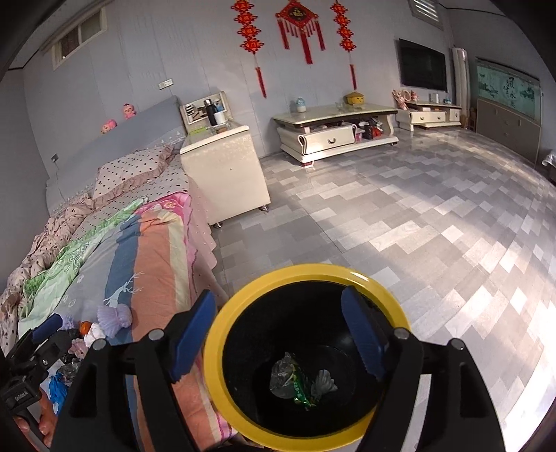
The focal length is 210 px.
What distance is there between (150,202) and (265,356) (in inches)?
38.58

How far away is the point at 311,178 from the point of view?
176.0cm

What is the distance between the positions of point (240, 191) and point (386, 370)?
1370 millimetres

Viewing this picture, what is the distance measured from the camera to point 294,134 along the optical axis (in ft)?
6.091

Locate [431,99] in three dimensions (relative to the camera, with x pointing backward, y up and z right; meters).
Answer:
(-2.533, 2.520, 2.807)

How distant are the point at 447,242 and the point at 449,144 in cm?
222.7

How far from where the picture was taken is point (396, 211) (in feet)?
3.967

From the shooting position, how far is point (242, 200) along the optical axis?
1.394 m

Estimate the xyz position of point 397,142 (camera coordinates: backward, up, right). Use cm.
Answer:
(-216.8, 117.7, 148.9)

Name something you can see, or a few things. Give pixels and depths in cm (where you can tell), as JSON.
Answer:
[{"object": "yellow-rimmed black bin", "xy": [313, 269], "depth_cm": 32.9}, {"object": "green snack wrapper", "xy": [297, 381]}, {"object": "white tissue wad", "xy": [325, 382], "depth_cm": 35.8}]

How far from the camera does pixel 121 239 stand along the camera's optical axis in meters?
0.630

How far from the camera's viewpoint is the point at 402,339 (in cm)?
7.0

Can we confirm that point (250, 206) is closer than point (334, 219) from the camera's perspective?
No

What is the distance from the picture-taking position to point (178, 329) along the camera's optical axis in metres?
0.085

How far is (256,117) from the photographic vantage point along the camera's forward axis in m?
2.146

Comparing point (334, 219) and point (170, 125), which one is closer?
point (334, 219)

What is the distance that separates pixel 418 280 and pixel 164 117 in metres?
2.330

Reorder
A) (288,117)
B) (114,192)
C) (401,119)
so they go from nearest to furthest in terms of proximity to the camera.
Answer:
(114,192) → (288,117) → (401,119)
